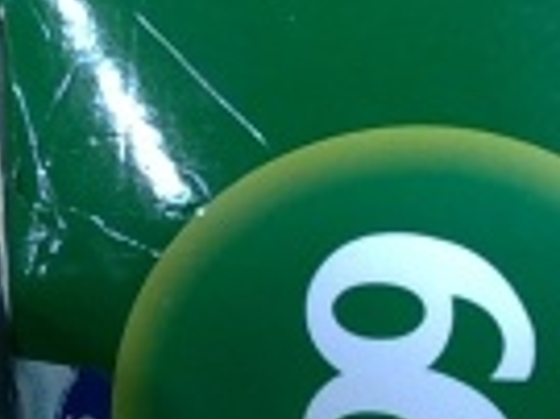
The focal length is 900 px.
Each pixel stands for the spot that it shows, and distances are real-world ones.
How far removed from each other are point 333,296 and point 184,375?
15 millimetres

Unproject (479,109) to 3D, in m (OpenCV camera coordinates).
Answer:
(0.017, -0.008, 0.075)

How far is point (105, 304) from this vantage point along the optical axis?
3.18 inches

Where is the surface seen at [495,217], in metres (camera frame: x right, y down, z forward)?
(0.018, 0.001, 0.076)

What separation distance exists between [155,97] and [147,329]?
0.02 m

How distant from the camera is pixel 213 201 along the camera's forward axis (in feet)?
0.26

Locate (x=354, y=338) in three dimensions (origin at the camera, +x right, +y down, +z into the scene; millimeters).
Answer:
(7, 11, 79)

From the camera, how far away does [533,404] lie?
78 mm

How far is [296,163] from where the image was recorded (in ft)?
0.25

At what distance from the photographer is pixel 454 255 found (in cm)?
7.7

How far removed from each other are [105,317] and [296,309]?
1.7cm

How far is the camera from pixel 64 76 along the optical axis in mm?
78

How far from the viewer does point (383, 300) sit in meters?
0.08

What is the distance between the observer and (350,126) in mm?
77

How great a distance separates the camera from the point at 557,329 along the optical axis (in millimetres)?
77
